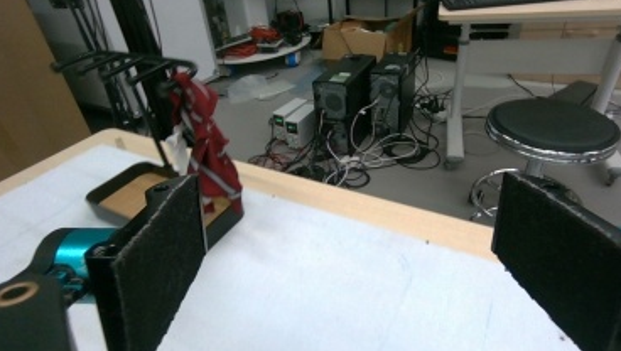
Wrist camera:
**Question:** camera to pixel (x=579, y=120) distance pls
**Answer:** 1.004m

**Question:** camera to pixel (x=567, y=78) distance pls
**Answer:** 2.222m

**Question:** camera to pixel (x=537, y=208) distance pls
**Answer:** 0.084m

